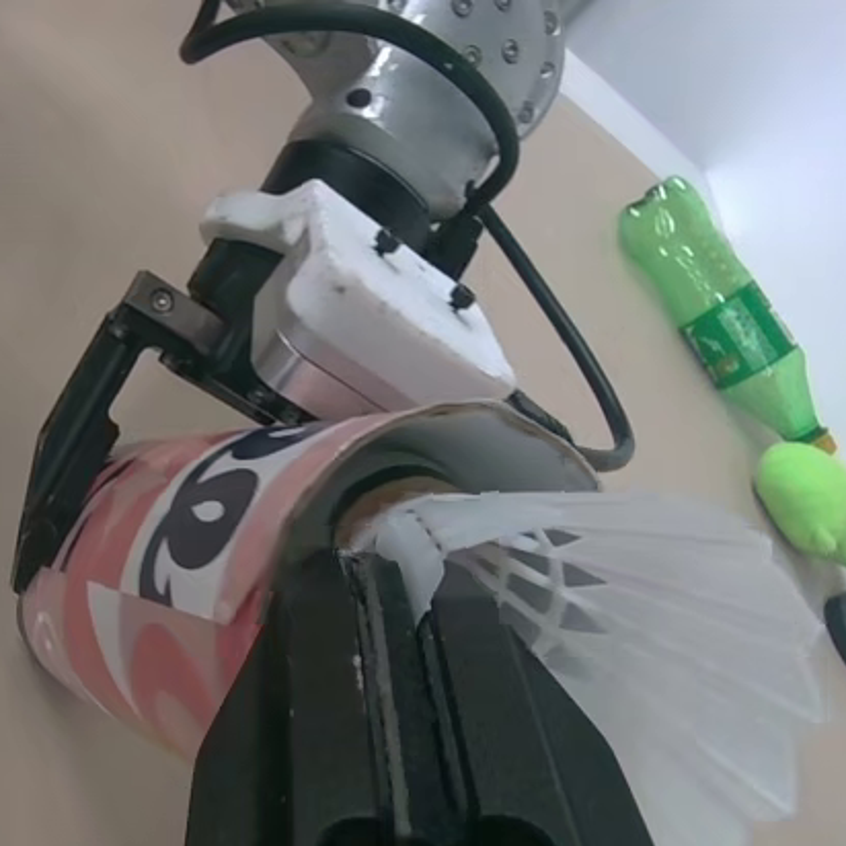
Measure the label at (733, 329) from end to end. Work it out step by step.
True size ≈ 5.6 cm
Edges: (718, 306), (760, 370)
Size in pixels = √((760 − 718)² + (370 − 306)²) = 77 px
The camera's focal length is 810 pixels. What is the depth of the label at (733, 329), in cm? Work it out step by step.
Depth = focal length × true size / size in pixels = 810 × 5.6 / 77 = 58.9 cm
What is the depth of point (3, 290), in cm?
26.1
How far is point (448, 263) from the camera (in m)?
0.220
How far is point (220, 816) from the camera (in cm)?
6.1
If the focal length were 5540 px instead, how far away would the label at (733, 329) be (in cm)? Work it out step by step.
Depth = focal length × true size / size in pixels = 5540 × 5.6 / 77 = 402.9 cm
